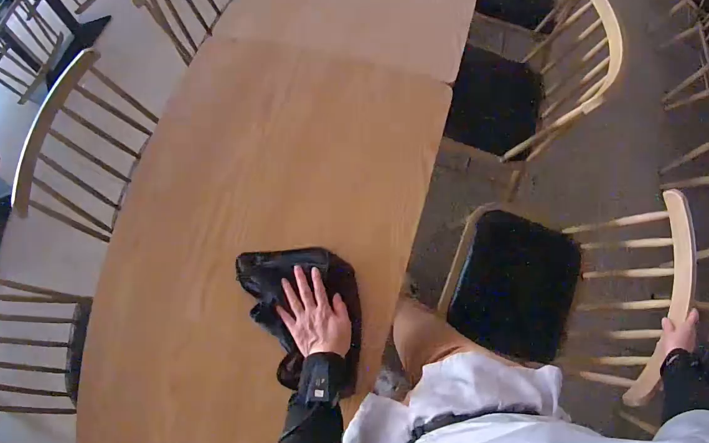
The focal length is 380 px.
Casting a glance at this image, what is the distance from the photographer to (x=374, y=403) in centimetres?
53.2

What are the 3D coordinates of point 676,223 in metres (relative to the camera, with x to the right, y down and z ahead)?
(0.634, 0.005, 0.563)

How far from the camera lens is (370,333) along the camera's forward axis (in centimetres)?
64.0

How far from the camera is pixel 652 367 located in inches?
19.94

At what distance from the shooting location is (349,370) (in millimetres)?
629

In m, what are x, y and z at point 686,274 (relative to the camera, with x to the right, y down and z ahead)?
(0.634, 0.106, 0.527)

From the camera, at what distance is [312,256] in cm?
67.2

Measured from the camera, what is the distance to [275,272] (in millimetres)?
662

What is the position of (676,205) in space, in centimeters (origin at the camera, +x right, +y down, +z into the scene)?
(63.5, -3.2, 56.4)

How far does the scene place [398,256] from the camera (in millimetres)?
662

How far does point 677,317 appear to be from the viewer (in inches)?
20.33

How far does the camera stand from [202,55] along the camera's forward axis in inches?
39.03
